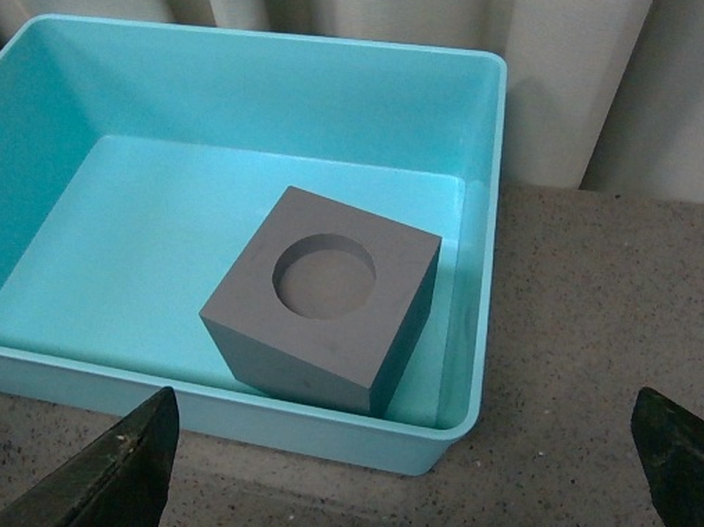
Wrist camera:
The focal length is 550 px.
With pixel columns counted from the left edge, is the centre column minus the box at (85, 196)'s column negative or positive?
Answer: positive
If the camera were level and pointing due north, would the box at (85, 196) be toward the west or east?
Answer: west
